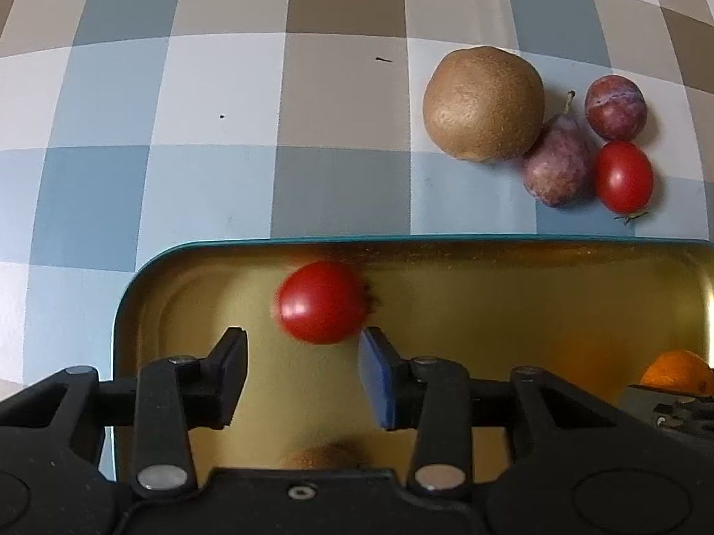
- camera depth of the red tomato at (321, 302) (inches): 7.2
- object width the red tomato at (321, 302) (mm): 39
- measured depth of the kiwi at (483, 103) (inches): 7.0
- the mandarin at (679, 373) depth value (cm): 14.1
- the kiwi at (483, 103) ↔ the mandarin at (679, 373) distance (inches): 5.6
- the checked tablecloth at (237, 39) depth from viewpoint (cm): 23.6
